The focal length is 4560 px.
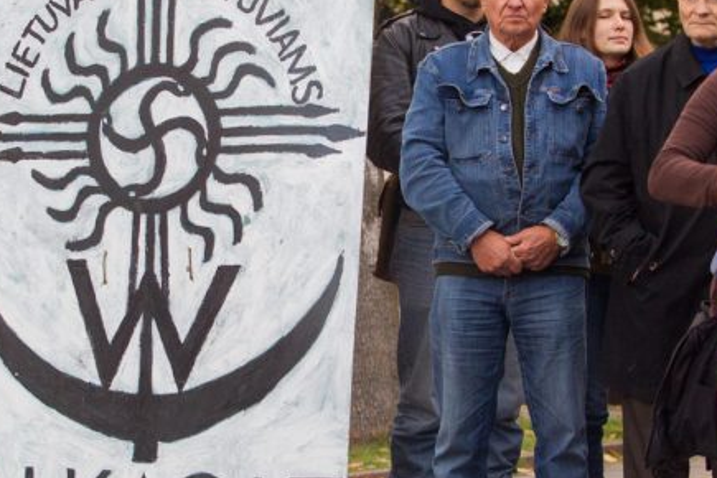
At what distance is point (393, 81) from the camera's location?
15.0 m

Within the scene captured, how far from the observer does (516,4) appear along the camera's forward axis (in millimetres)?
13723

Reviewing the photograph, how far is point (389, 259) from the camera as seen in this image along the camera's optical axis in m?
15.0

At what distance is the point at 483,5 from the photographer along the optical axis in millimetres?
13908

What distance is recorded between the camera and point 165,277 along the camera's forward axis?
47.4 ft

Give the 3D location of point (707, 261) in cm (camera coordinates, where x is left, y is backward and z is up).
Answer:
(-103, -1341, -7)

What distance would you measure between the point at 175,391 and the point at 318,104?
1011 mm

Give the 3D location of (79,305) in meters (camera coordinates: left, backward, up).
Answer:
(0.90, -14.64, -0.21)

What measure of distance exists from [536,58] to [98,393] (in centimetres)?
186

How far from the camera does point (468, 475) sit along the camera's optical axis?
539 inches

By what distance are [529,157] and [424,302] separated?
1.29 metres

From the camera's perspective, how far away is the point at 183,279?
14427mm

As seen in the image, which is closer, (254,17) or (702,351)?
(702,351)

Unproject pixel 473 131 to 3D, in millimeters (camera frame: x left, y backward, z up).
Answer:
(-345, -13632, 323)

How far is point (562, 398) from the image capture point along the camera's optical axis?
13.6m

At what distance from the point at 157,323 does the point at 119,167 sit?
1.80 feet

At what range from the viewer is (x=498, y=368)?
13736mm

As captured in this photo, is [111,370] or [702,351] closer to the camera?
[702,351]

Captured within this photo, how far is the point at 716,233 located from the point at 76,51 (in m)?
2.48

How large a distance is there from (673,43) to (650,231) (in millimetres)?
729
